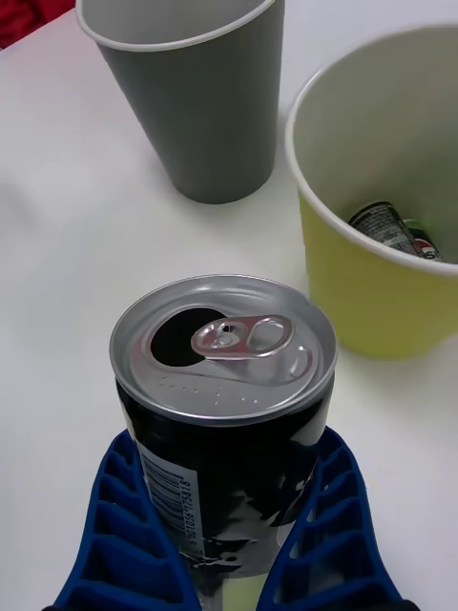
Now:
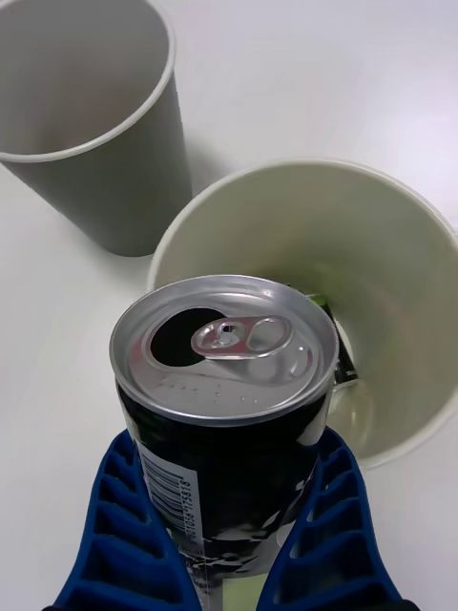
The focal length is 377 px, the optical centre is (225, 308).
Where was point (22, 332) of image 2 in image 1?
[108, 270]
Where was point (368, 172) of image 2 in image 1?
out of view
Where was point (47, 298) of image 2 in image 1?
[133, 240]
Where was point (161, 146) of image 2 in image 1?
[271, 60]
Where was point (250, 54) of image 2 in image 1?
[327, 33]
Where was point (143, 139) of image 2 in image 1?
[261, 41]
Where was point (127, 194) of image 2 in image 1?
[234, 109]
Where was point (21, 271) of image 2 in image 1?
[108, 218]
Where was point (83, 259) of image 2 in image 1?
[168, 206]
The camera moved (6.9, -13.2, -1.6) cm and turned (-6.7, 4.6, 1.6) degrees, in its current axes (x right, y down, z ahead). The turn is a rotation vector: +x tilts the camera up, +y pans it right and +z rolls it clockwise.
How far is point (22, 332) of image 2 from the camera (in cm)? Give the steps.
Match in image 1: (108, 270)
Lens distortion: small
Without the rotation = (108, 270) rotated by (6.7, -4.6, -1.6) degrees = (70, 227)
Disparity in y = 227 - 332 = -105 px
Pixels from centre = 227 - 308 = -81 px
Depth = (focal length × move down - pixels from centre × move ahead) / disparity = (377 × (-13.2) - (-81) × (-1.6)) / (-105) = (-4976.4 - 129.6) / (-105) = -5106 / (-105) = 48.6 cm
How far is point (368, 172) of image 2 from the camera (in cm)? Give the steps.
Match in image 1: out of view, so can't triangulate
Estimated depth ≈ 25.8 cm
